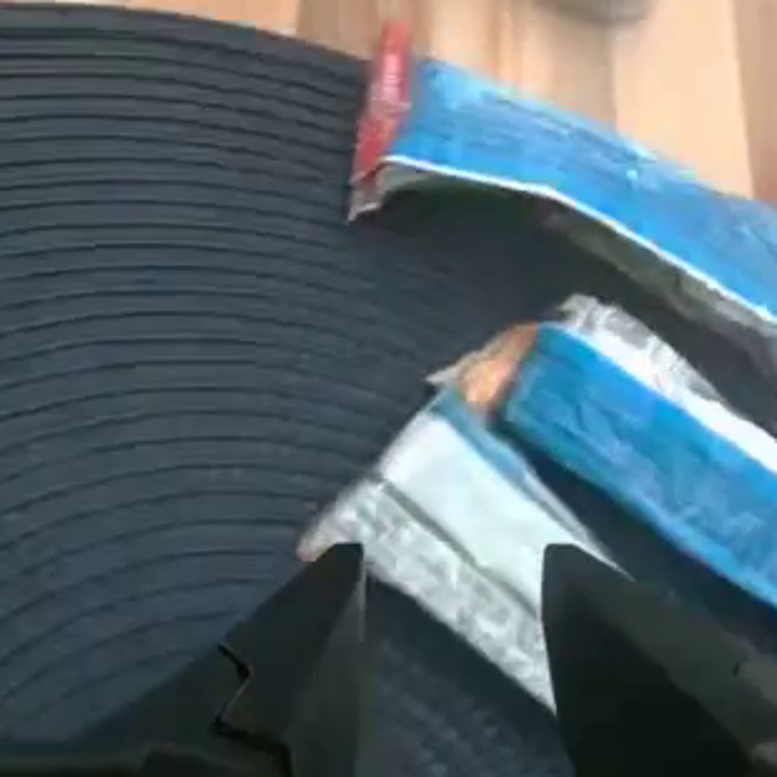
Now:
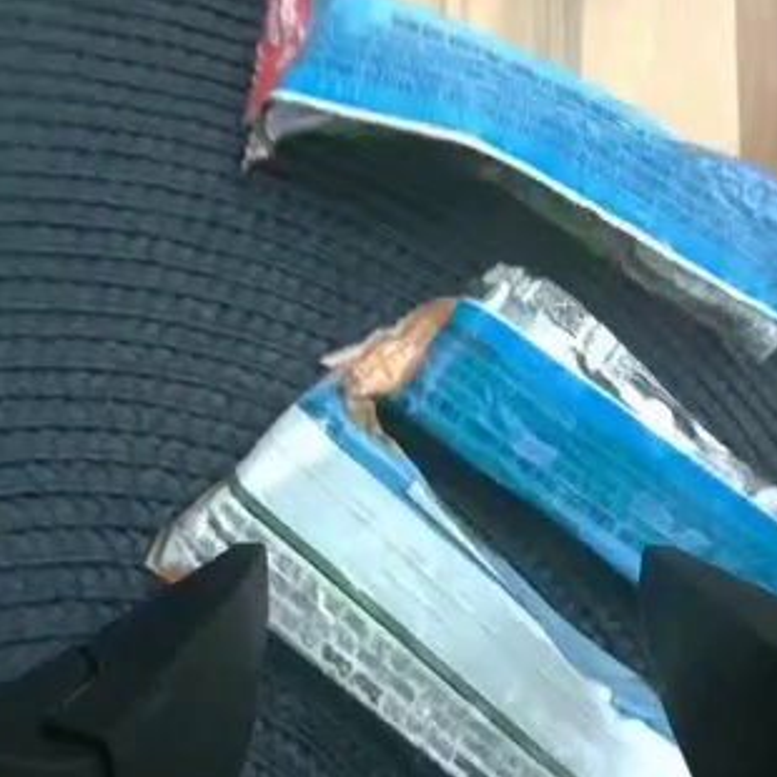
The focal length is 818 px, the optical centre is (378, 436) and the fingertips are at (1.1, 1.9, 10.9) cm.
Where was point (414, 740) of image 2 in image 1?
[533, 692]
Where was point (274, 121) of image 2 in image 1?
[382, 180]
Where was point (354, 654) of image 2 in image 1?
[482, 617]
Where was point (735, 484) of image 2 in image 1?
out of view
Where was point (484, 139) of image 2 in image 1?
[562, 192]
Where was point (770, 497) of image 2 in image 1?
out of view
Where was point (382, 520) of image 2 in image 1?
[500, 505]
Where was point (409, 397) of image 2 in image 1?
[508, 406]
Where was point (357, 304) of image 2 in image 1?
[448, 332]
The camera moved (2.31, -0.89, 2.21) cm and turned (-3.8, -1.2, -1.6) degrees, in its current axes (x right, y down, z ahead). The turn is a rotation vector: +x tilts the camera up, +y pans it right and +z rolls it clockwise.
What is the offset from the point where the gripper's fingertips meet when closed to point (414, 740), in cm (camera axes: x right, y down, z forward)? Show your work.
Same point in image 1: (533, 692)
Lens distortion: small
Without the rotation = (533, 692) rotated by (3.8, 1.2, 1.6) degrees = (541, 639)
Parallax in x = 541 - 414 = 127 px
Pixels from centre = 541 - 378 = 163 px
Depth = (focal length * move right - pixels from centre * move ahead) / parallax = (818 * 2.31 - 163 * 2.21) / 127 = (1889.58 - 360.23) / 127 = 1529.35 / 127 = 12.0 cm
Right of the camera = (x - centre x) * depth / focal length = (414 - 378) * 12.0 / 818 = 0.5 cm
Down from the camera = (y - centre y) * depth / focal length = (740 - 436) * 12.0 / 818 = 4.5 cm
Offset = (right, down, depth) - fingertips = (0.5, 4.5, 12.0) - (1.1, 1.9, 10.9) = (-0.6, 2.6, 1.1) cm
If I closed now, would that point be between the fingertips? no
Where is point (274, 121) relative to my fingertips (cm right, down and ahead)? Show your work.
Same point in image 1: (382, 180)
Lens distortion: small
Without the rotation = (382, 180) rotated by (3.8, 1.2, 1.6) degrees = (408, 119)
Parallax in x = 408 - 274 = 134 px
Pixels from centre = 408 - 378 = 30 px
Depth = (focal length * move right - pixels from centre * move ahead) / parallax = (818 * 2.31 - 30 * 2.21) / 134 = (1889.58 - 66.3) / 134 = 1823.28 / 134 = 13.6 cm
Right of the camera = (x - centre x) * depth / focal length = (274 - 378) * 13.6 / 818 = -1.7 cm
Down from the camera = (y - centre y) * depth / focal length = (121 - 436) * 13.6 / 818 = -5.2 cm
Offset = (right, down, depth) - fingertips = (-1.7, -5.2, 13.6) - (1.1, 1.9, 10.9) = (-2.8, -7.1, 2.7) cm
If I closed now, would that point be between the fingertips? no
